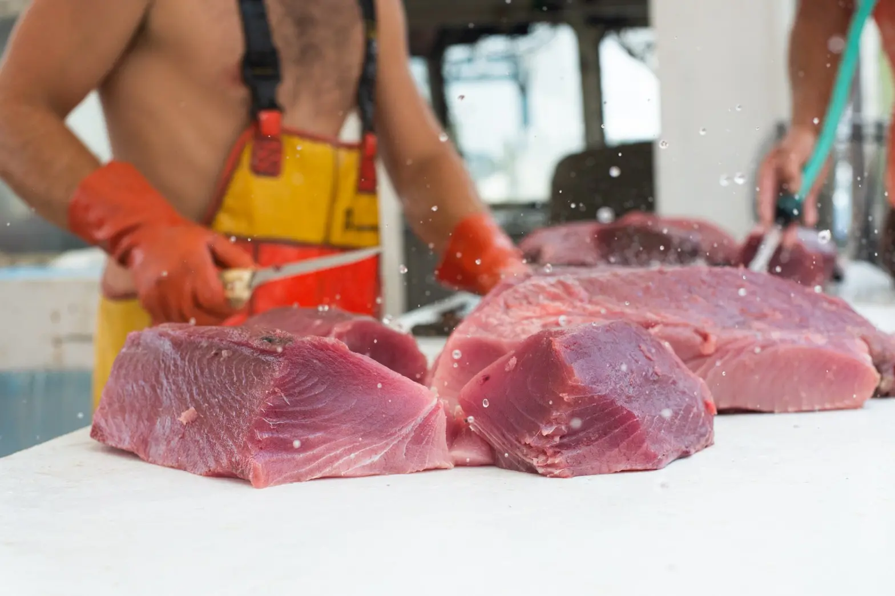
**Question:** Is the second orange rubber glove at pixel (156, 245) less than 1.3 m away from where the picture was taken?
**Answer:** Nope

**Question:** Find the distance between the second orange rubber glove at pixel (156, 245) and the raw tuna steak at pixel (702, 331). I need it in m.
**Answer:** The vector from the second orange rubber glove at pixel (156, 245) to the raw tuna steak at pixel (702, 331) has a length of 0.68 m.

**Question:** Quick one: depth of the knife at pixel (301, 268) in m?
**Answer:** Judging by eye, the knife at pixel (301, 268) is 1.66 m from the camera.

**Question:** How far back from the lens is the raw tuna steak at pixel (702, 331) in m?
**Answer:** The depth at the raw tuna steak at pixel (702, 331) is 1.46 m.

